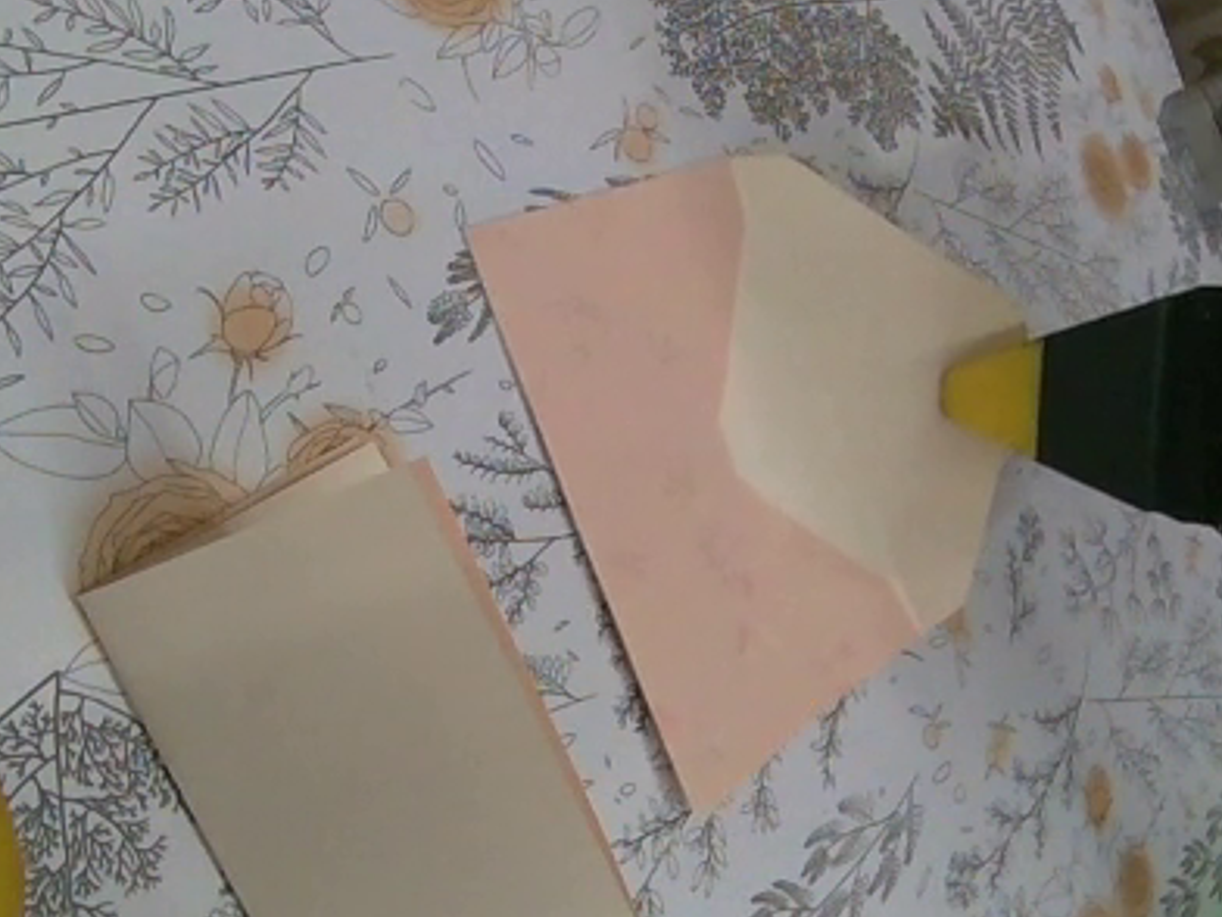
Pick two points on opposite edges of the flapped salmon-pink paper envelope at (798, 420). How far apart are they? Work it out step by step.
Physical size ≈ 16.3 cm
Opposite edges: (699, 170), (892, 657)
Apparent size = sqrt((892 - 699)^2 + (657 - 170)^2) = 524 px
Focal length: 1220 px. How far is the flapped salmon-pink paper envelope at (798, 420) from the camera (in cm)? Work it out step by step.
Depth = focal length * physical size / apparent size = 1220 * 16.3 / 524 = 38.0 cm
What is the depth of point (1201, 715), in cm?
51.5
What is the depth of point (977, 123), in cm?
48.7
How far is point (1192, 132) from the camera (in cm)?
34.3
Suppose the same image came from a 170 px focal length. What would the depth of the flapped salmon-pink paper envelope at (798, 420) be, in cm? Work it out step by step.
Depth = focal length * physical size / apparent size = 170 * 16.3 / 524 = 5.3 cm
